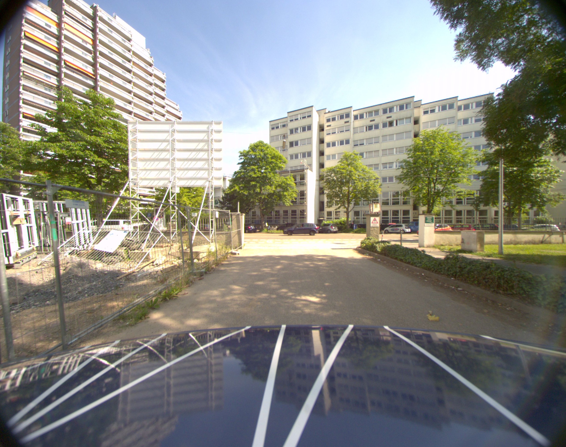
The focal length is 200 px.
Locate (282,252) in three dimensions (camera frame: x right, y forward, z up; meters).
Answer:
(-0.09, 10.58, -1.43)

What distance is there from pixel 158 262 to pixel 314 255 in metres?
6.65

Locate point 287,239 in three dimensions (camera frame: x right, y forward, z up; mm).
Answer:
(369, 19462, -1369)

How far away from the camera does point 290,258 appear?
891cm

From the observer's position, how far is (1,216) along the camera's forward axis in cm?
628

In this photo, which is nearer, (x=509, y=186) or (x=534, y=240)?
(x=534, y=240)

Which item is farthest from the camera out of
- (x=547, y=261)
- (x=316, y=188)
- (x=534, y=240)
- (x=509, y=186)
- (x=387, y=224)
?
(x=316, y=188)

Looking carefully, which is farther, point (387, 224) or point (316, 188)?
point (316, 188)

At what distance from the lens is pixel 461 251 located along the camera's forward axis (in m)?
9.31

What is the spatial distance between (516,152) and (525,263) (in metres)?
4.29

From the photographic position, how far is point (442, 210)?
39099mm

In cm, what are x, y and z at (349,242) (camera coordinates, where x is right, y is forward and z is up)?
(567, 1738, -143)

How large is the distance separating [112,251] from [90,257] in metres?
0.81

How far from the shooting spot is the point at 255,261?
327 inches

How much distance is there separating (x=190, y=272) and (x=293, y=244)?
10.2 meters

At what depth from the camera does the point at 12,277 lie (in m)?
6.15

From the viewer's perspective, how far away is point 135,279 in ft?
19.9

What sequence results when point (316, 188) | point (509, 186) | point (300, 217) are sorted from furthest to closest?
point (300, 217)
point (316, 188)
point (509, 186)

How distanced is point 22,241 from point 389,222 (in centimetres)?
4471

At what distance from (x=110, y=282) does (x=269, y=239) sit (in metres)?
14.2

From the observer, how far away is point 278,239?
766 inches

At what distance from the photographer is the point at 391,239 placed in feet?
63.1

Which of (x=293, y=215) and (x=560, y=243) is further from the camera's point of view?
(x=293, y=215)
